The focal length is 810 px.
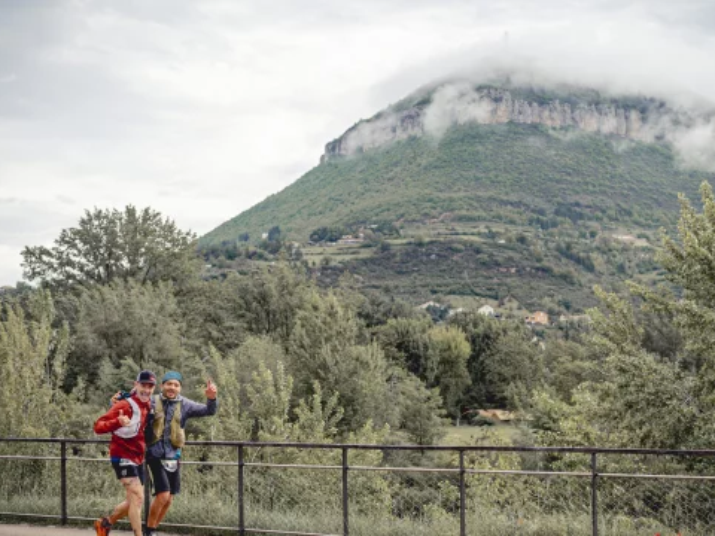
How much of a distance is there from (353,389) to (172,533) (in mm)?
28327

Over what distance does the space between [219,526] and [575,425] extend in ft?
43.1

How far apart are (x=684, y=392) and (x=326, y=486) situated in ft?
24.2

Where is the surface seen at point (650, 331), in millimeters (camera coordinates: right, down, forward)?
(14521, 3143, 39670)

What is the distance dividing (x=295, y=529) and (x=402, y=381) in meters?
44.9

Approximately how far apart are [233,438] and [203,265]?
1204 inches

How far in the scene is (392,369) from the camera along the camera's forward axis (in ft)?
156

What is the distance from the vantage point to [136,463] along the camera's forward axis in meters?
8.31

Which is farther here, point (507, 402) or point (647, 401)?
point (507, 402)

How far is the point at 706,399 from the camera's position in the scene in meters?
15.2

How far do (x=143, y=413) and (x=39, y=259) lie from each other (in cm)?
4613

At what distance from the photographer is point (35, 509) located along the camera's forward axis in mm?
11028

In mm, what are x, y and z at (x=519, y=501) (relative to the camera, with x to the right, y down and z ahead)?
(2471, 3564, 12305)

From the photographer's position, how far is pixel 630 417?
649 inches

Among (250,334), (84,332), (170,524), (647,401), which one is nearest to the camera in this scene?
(170,524)

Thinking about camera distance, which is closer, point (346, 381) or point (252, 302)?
point (346, 381)

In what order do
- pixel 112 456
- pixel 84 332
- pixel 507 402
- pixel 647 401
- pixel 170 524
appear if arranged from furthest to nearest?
pixel 507 402
pixel 84 332
pixel 647 401
pixel 170 524
pixel 112 456

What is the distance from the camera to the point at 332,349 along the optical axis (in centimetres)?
3915

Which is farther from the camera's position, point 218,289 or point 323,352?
point 218,289

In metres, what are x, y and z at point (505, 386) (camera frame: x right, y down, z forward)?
(14.44, 11.54, 78.46)

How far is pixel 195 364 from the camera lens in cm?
3492

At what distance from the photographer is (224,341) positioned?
48031 millimetres

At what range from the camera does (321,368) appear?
38357 mm
